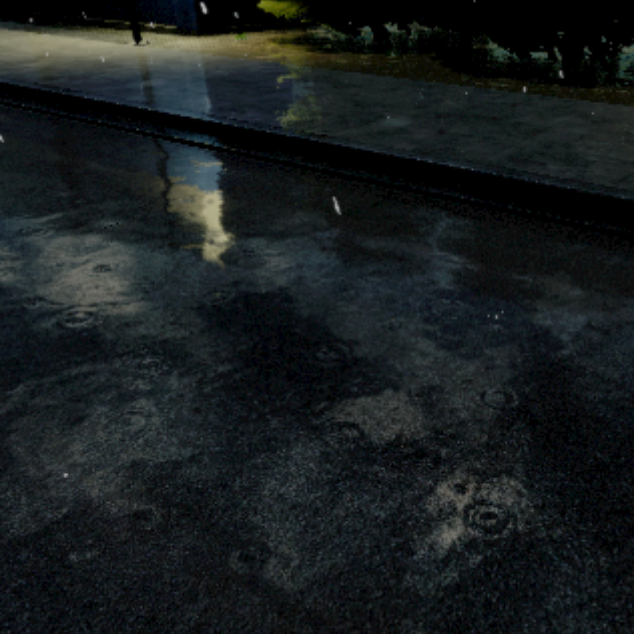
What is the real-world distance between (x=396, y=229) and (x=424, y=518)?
13.1ft

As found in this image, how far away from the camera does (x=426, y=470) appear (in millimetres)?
3449

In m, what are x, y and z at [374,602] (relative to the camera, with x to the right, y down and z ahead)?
(0.26, 1.24, 2.75)

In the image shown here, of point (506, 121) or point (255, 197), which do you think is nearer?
point (255, 197)

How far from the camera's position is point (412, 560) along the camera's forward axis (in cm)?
293

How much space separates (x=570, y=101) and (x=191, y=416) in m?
10.0

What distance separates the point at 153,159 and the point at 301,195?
2658mm

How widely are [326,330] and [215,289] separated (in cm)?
119

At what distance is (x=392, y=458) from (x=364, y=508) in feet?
1.33

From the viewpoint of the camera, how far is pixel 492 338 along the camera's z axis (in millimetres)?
4623

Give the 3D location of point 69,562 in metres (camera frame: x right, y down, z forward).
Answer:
(-1.10, 1.13, 3.15)

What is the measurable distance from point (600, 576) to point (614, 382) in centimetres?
166

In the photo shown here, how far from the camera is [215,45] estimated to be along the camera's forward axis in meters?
20.2

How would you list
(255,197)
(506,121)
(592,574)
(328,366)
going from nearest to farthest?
(592,574) < (328,366) < (255,197) < (506,121)

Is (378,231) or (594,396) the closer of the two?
(594,396)

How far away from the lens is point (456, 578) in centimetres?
281

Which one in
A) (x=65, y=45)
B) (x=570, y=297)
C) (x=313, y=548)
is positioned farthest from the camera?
(x=65, y=45)

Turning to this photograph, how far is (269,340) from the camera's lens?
481 cm

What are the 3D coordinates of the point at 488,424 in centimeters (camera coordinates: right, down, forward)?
(105, 65, 375)

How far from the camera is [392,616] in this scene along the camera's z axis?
8.80 feet

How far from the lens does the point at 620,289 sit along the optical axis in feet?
17.0

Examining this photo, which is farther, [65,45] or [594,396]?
[65,45]

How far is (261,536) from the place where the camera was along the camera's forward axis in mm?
3159
